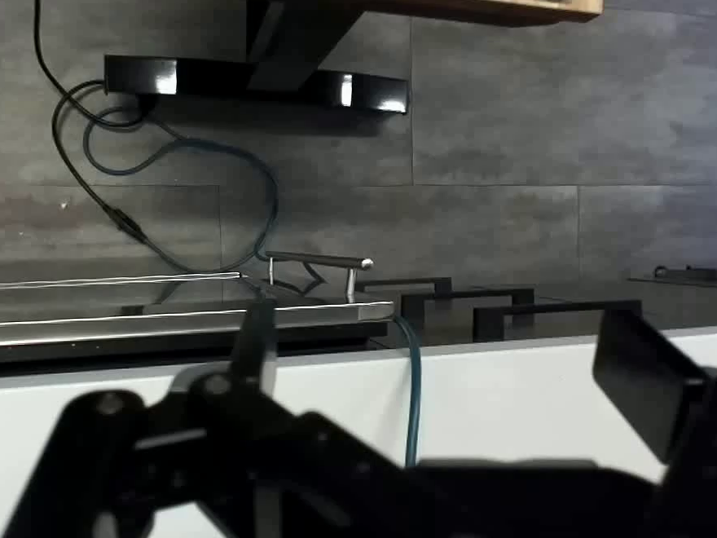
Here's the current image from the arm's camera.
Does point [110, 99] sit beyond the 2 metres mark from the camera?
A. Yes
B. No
B. No
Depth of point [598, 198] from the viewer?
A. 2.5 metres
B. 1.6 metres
B. 1.6 metres
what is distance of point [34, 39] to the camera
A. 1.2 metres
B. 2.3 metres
A. 1.2 metres
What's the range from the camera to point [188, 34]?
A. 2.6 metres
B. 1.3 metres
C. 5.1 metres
B. 1.3 metres
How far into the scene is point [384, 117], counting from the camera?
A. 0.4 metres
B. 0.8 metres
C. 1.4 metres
C. 1.4 metres
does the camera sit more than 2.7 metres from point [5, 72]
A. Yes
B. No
B. No
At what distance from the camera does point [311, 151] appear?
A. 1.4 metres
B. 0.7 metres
A. 1.4 metres
